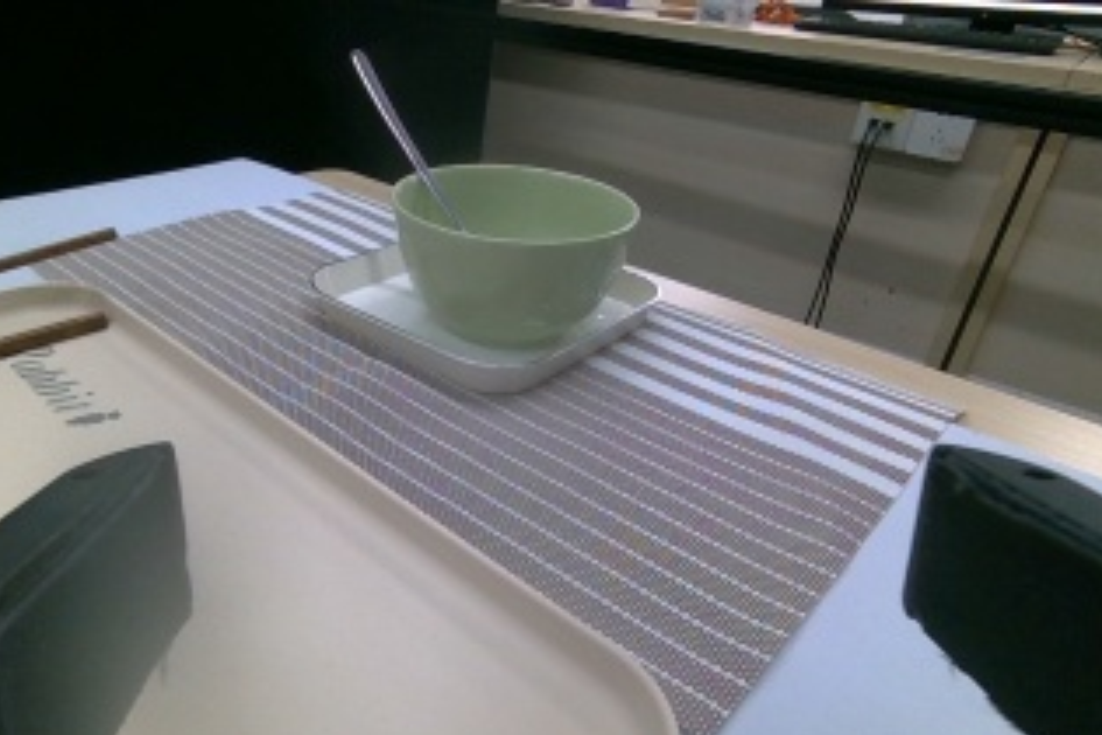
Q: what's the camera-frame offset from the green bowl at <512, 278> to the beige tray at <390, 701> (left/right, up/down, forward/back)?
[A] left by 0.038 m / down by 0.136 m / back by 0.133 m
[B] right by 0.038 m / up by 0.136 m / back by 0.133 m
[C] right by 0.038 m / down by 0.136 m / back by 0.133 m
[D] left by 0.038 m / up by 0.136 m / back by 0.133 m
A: A
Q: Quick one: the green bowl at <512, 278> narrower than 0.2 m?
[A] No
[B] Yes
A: B
